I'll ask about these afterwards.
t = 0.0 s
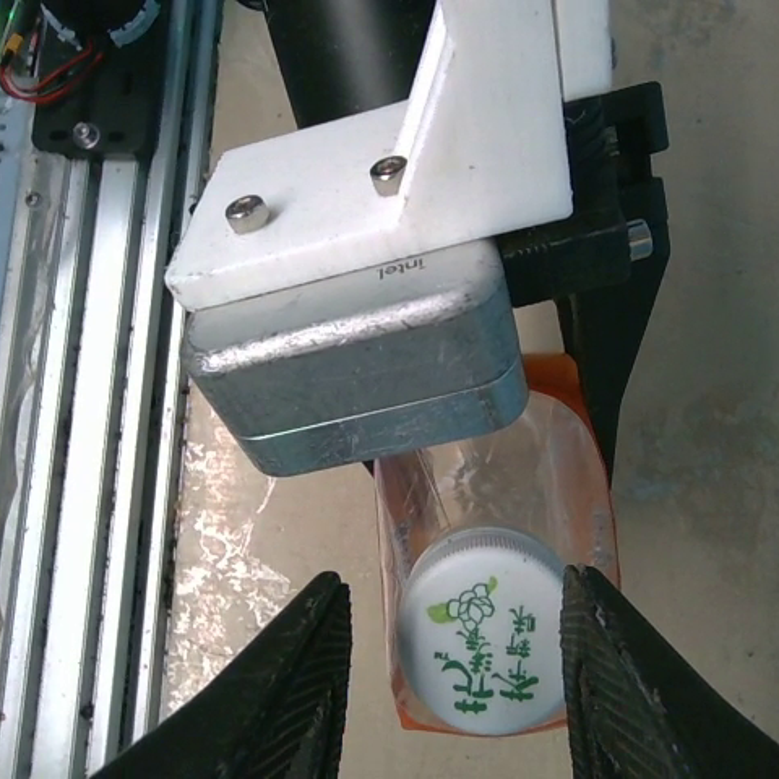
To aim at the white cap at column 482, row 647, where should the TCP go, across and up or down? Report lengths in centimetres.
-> 0.4cm right, then 0.7cm down
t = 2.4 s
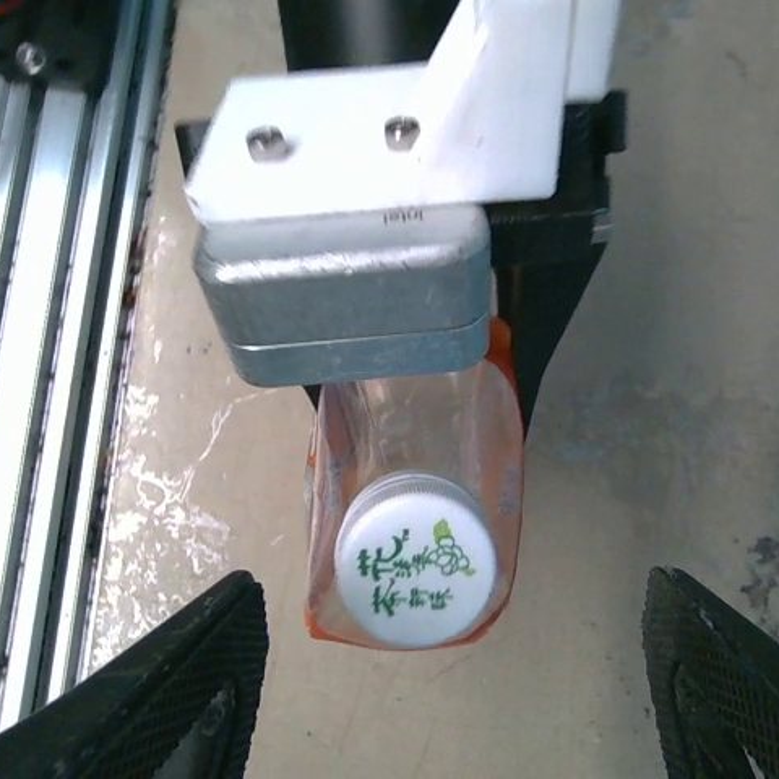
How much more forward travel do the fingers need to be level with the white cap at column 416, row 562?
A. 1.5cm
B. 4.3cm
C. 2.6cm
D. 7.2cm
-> A
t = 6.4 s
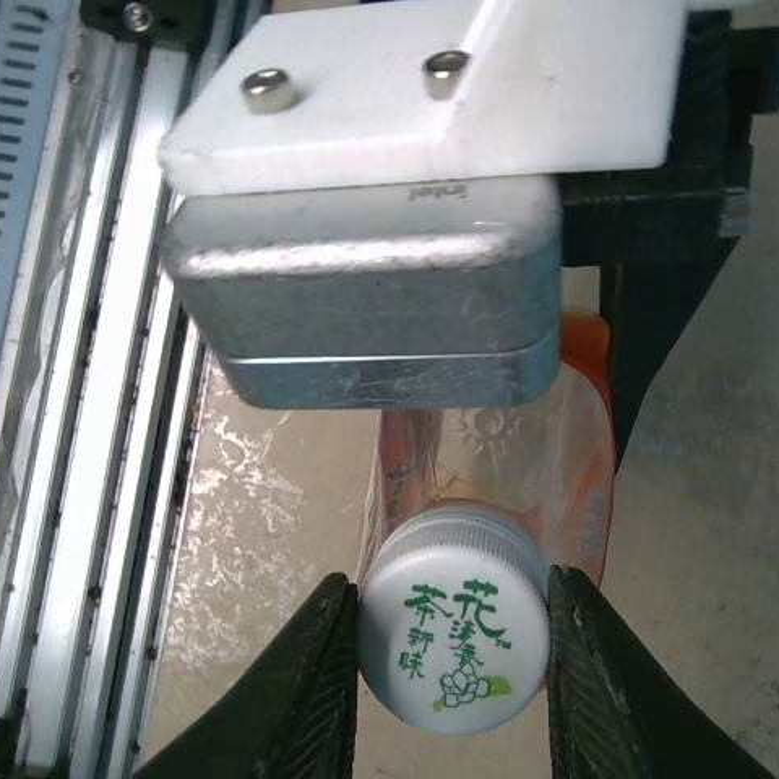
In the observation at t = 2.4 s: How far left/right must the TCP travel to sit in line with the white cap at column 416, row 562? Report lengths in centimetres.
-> 0.7cm left
